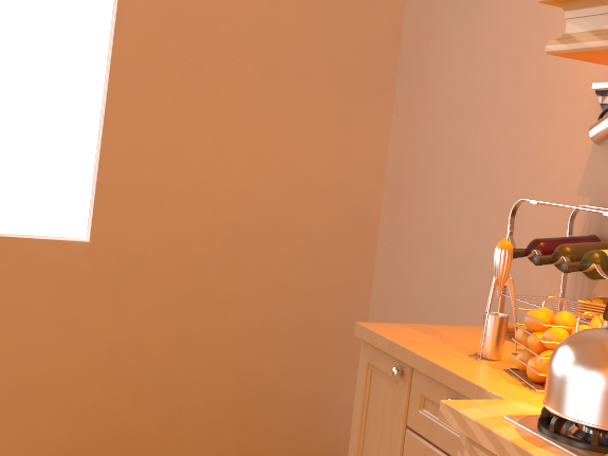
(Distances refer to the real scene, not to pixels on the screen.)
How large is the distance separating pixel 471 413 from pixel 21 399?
85.0 inches

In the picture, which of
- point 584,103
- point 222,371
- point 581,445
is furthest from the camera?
point 222,371

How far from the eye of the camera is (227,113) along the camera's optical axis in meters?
3.56

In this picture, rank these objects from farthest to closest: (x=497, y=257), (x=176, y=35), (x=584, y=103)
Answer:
(x=176, y=35) → (x=584, y=103) → (x=497, y=257)

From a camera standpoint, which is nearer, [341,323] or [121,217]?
[121,217]

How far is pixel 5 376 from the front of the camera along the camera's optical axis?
11.2ft

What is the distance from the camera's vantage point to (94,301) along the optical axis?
3475 millimetres

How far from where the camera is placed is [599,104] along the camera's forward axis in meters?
2.58

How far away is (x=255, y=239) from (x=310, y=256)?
242 millimetres

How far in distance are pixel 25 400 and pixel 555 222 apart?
1.95m

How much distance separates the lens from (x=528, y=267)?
285 centimetres

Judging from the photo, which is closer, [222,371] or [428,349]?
[428,349]

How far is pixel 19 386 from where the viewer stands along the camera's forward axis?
11.2 ft

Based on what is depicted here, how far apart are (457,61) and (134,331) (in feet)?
5.06

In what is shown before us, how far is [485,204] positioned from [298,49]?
1029 millimetres

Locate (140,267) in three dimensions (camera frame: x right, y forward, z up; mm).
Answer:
(-598, 3519, -140)

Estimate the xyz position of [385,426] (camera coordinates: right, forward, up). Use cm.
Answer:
(21, 239, -50)

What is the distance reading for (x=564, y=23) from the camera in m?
2.76

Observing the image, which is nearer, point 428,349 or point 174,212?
point 428,349

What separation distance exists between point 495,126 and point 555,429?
1.65 m

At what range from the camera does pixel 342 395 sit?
3.88 metres

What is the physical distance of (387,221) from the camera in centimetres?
378

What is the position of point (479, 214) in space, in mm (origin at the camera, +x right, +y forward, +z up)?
(592, 3133, 46)
